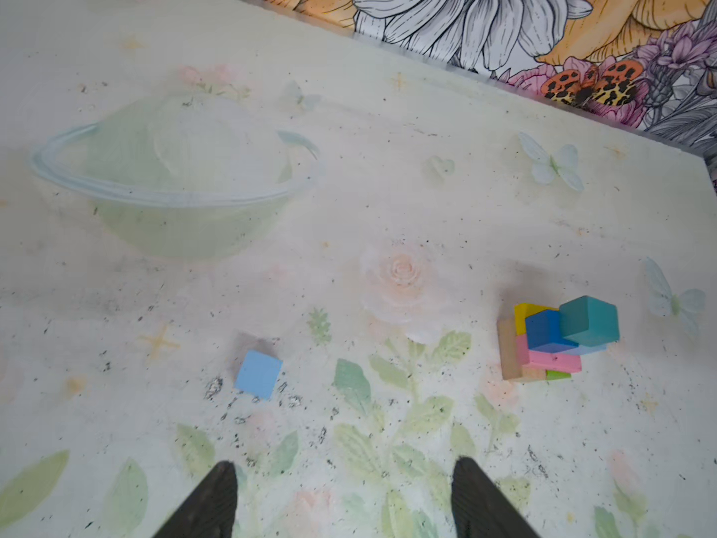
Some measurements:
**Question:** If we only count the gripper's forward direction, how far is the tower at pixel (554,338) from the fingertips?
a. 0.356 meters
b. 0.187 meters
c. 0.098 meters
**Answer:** b.

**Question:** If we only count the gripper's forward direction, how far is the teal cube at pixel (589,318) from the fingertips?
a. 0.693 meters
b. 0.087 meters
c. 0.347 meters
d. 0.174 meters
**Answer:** d.

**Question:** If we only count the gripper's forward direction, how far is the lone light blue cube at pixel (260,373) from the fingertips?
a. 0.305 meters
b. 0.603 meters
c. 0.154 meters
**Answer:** c.

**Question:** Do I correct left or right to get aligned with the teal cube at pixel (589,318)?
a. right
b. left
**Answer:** a.

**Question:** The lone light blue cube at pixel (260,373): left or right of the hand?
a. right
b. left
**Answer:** b.

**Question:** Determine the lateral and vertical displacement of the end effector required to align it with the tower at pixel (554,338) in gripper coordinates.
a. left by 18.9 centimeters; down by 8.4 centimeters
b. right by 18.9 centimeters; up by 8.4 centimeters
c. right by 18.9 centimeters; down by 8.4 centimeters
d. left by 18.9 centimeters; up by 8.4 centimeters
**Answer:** c.

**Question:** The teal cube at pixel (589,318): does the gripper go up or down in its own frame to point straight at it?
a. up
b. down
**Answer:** b.

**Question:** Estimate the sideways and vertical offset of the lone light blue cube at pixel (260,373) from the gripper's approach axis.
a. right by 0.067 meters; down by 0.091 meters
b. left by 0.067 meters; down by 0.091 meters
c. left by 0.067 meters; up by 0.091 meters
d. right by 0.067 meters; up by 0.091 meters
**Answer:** b.

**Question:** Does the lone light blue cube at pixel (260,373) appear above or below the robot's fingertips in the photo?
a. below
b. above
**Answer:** b.

